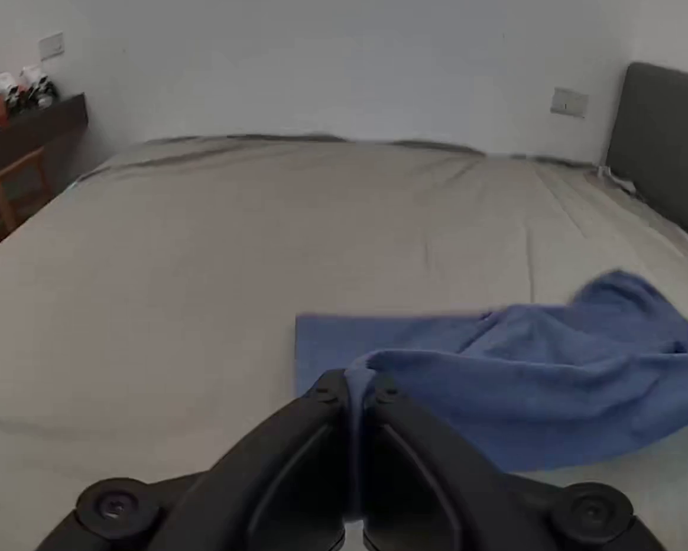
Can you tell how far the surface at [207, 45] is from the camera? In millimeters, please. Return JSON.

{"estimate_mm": 930}

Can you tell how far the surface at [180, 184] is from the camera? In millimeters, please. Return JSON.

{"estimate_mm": 805}

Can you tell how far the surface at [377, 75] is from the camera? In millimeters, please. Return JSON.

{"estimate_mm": 1001}

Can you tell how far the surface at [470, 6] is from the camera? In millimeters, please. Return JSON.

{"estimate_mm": 820}

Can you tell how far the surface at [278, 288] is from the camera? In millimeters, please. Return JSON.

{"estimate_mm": 509}

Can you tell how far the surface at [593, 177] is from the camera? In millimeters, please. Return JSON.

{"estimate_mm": 1034}

